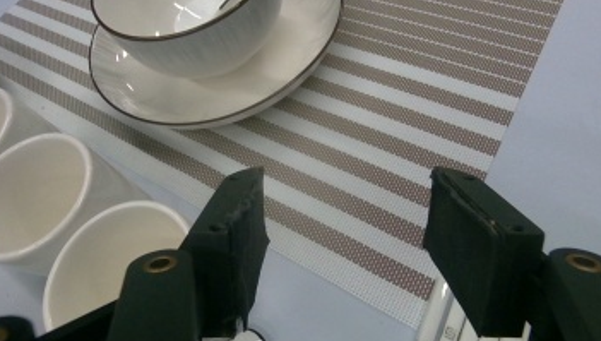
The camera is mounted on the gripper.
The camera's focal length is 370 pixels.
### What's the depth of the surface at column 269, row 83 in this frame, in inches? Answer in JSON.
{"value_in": 10.1}

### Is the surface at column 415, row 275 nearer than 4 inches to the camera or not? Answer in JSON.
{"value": false}

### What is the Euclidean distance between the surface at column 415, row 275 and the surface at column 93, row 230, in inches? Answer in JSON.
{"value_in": 5.9}

